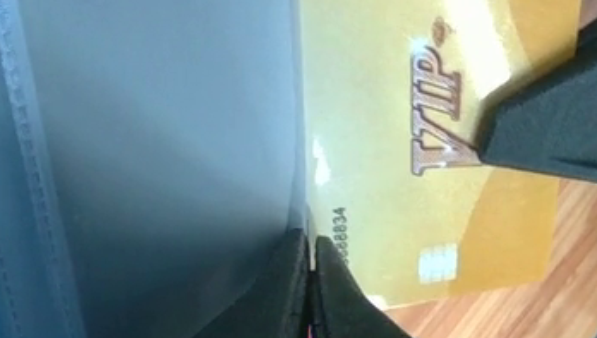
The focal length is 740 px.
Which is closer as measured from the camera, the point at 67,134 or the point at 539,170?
the point at 67,134

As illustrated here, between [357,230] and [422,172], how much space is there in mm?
18

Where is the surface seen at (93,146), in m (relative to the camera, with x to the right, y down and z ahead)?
(-0.027, -0.003, 0.098)

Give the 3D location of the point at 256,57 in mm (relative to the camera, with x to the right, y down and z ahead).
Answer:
(-7, -18, 117)

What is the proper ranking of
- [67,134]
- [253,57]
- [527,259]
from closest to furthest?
[67,134], [253,57], [527,259]

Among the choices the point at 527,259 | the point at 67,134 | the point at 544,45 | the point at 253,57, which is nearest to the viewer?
the point at 67,134

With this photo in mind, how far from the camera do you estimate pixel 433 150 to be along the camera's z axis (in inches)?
5.77

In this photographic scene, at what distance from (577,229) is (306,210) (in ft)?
0.503

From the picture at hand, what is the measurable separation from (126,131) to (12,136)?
17 mm

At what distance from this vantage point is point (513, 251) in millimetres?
163

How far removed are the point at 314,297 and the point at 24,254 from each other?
0.135 feet

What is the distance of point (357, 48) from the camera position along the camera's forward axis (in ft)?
0.435

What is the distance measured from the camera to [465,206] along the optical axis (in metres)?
0.155

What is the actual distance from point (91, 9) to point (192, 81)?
21 millimetres

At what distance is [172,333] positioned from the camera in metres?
0.121

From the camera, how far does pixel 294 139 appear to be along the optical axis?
134mm

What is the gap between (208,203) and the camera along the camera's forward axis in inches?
4.69

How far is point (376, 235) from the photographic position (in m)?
0.155

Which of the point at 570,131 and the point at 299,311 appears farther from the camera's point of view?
the point at 570,131

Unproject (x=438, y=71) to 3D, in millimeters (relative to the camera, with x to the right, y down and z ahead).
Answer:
(26, -18, 138)

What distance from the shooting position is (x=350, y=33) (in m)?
0.131

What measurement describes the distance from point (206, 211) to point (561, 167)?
7.1 cm
